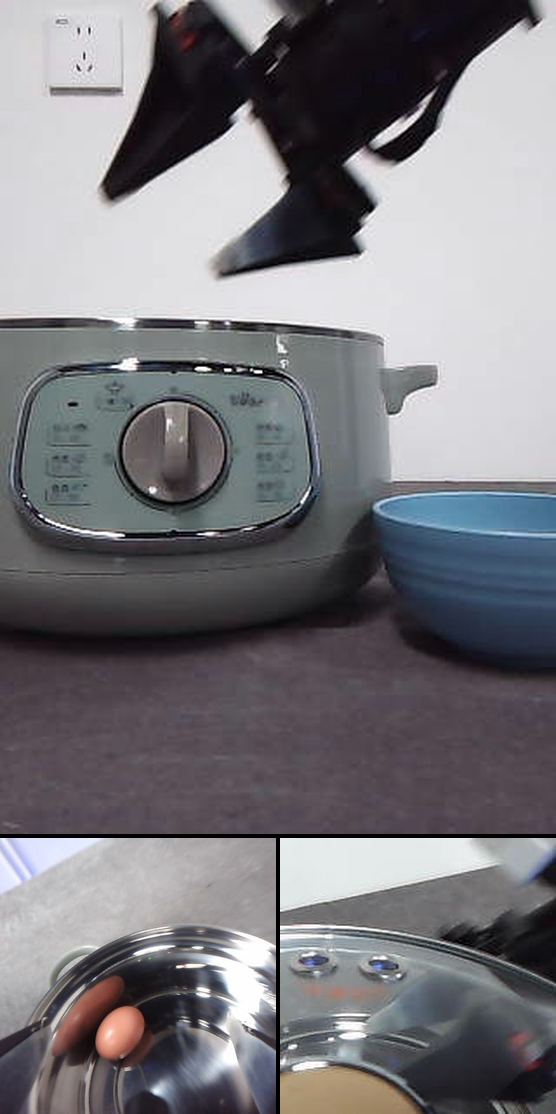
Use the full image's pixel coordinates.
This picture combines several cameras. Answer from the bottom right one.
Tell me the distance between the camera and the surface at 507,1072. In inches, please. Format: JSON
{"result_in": 8.5}
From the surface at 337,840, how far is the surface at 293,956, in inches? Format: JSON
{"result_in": 28.4}
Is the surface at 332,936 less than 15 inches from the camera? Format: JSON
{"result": true}
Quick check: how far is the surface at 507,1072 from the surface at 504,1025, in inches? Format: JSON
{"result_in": 0.6}
